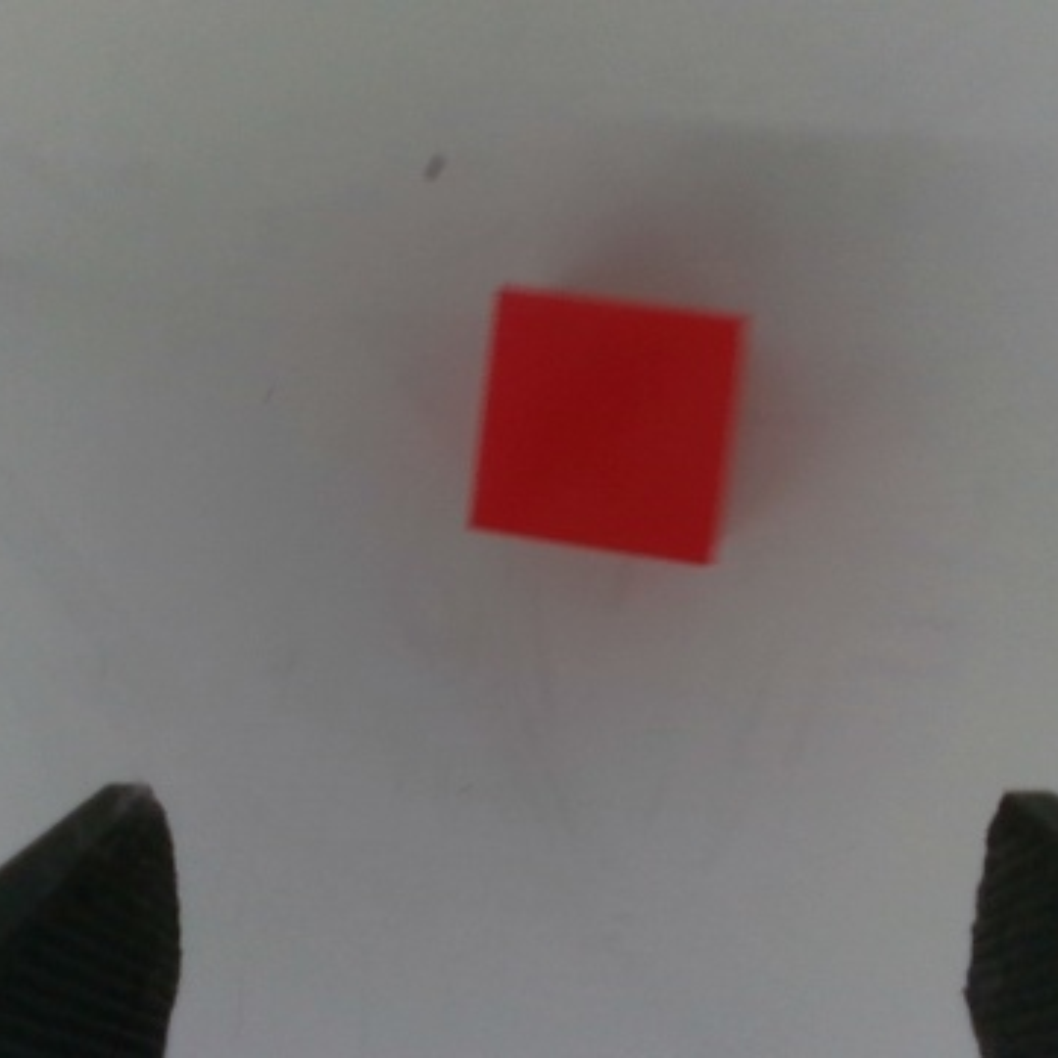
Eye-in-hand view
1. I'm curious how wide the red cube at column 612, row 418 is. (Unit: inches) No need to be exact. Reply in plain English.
The red cube at column 612, row 418 is approximately 2 inches in width.
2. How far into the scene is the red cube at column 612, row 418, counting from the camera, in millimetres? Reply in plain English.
Along the camera's viewing axis, the red cube at column 612, row 418 is 249 millimetres out.
